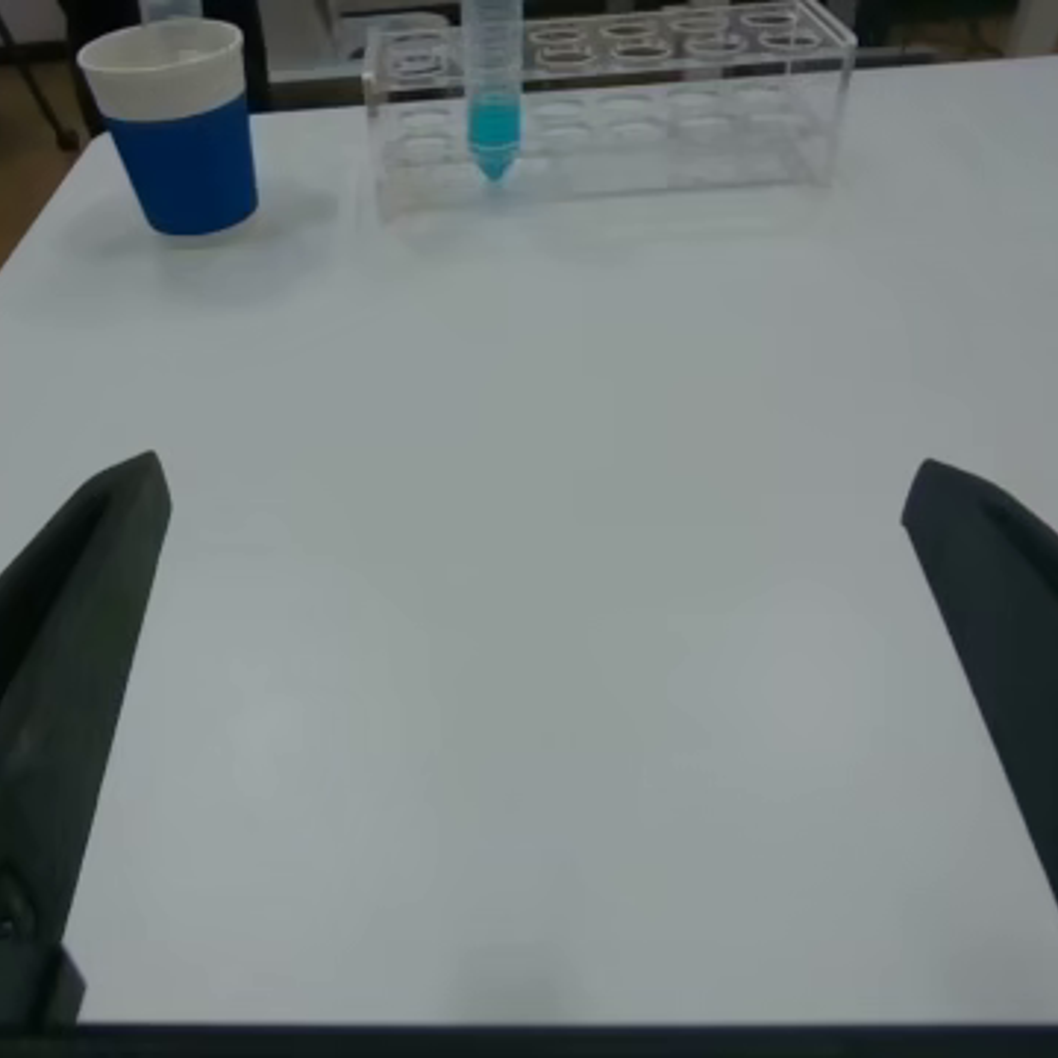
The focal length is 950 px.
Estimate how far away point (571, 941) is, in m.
0.223
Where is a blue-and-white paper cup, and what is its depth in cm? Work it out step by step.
Pixel: (195, 171)
Opposite edges: (111, 133), (248, 121)
Size in pixels = √((248 − 111)² + (133 − 121)²) = 138 px
True size ≈ 6.4 cm
Distance = focal length × true size / size in pixels = 950 × 6.4 / 138 = 44.1 cm
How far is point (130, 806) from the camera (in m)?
0.256
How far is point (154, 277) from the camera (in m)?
0.467
